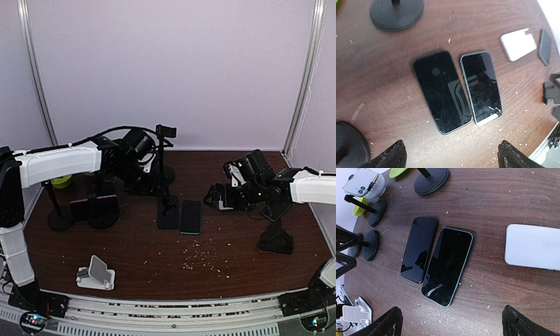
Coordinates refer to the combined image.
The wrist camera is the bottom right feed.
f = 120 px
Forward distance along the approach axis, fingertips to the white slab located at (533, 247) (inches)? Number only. 3.4
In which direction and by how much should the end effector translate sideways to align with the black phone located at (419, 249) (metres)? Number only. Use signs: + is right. -0.067
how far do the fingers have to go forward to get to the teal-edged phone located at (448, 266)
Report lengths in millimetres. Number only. 126
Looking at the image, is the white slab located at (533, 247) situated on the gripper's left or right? right
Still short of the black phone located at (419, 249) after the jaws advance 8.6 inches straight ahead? No
